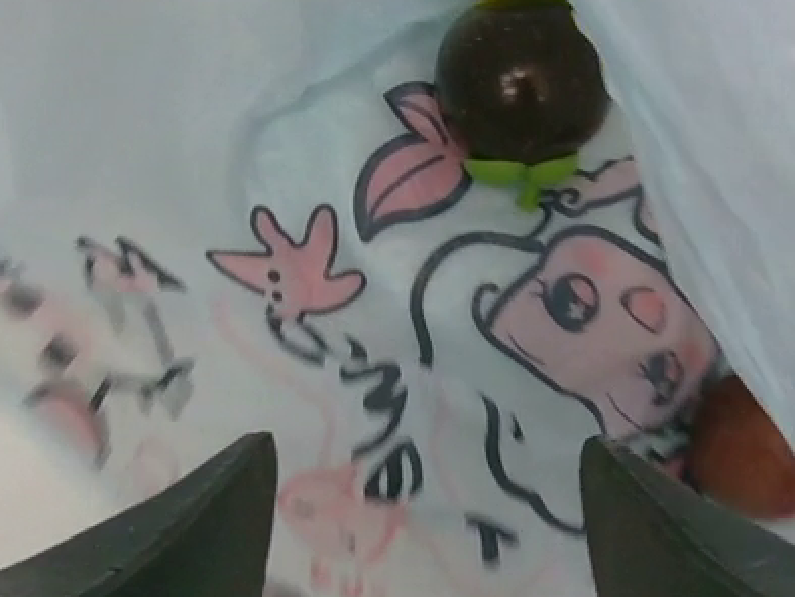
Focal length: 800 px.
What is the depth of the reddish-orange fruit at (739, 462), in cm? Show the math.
True size: about 5.5 cm
Endpoints: (700, 403), (777, 518)
Size in the image = sqrt((777 - 700)^2 + (518 - 403)^2) = 138 px
Distance from the camera = focal length * true size / size in the image = 800 * 5.5 / 138 = 31.9 cm
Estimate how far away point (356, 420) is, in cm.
31.2
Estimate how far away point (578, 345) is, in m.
0.33
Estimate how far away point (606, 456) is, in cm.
13.7
